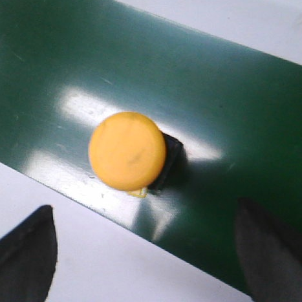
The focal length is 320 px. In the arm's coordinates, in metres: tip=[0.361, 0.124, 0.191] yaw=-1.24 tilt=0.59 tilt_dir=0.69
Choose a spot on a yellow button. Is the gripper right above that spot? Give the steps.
Yellow button: pixel (127, 151)
Spot straight below the gripper: (181, 213)
Offset right in the picture ≈ -0.016 m
Offset up in the picture ≈ 0.032 m
Picture right, in the arm's axes = (cos(yaw), sin(yaw)) = (cos(-1.24), sin(-1.24)) = (0.325, -0.946)
Picture up, in the arm's axes = (-sin(yaw), cos(yaw)) = (0.946, 0.325)
Move = offset right · picture right + offset up · picture up = -0.016 · (0.325, -0.946) + 0.032 · (0.946, 0.325) = (0.025, 0.026) m
Goal = tip + move = (0.361, 0.124) + (0.025, 0.026) = (0.386, 0.150) m
Length of the move = √(0.025² + 0.026²) = 0.036 m
Lined up (within 0.02 m)? 0.036 ≥ 0.02, so no
